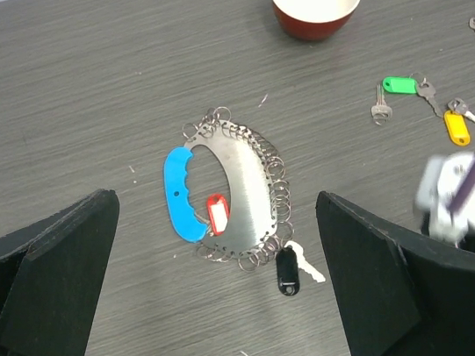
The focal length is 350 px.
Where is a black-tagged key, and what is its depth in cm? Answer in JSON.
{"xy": [287, 263], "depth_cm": 35.6}
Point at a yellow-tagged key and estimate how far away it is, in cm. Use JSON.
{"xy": [458, 133], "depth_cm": 40.5}
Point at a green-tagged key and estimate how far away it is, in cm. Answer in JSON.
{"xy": [394, 85], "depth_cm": 43.6}
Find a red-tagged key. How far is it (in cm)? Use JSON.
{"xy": [217, 205], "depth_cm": 38.4}
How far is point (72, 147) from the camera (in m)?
0.434
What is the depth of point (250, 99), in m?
0.447
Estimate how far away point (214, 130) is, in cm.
43.0
